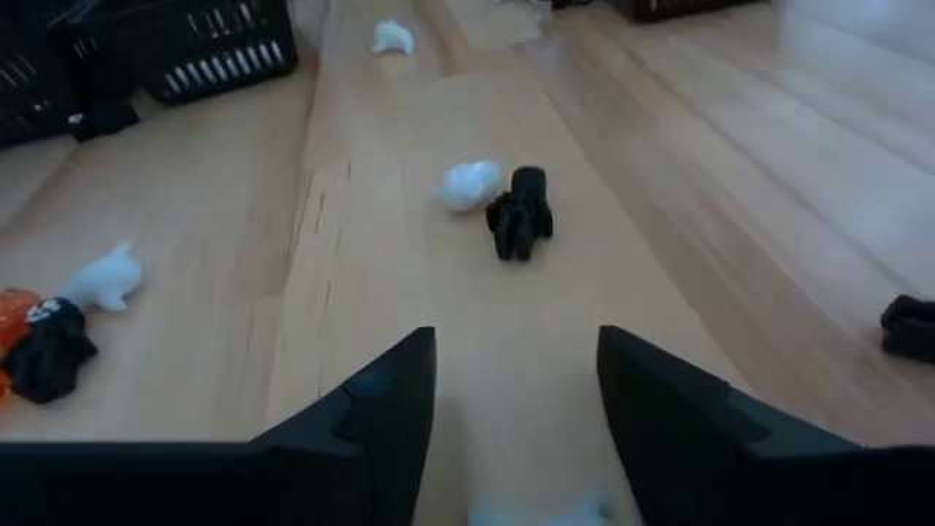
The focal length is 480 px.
Give the coordinates of the orange rounded decoration relative to where the fingertips meet when the gripper is closed, in centimeters, camera axes x forward, y left, z up.
=> 4.1, 15.3, 0.8
Roughly where is the small black toy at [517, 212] relative to the camera, in centimeters? Use x forward, y left, z up for the axes and give x, y, z.
=> 14.4, -1.4, 1.6
